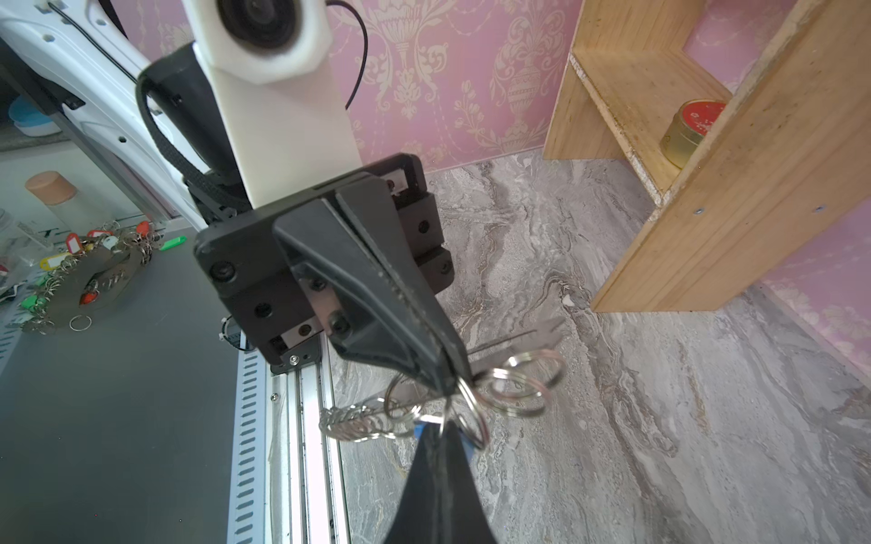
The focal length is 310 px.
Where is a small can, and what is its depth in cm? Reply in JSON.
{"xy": [694, 119], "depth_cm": 34.8}
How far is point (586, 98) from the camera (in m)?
0.62
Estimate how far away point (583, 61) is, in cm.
53.5
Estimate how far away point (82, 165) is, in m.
0.56
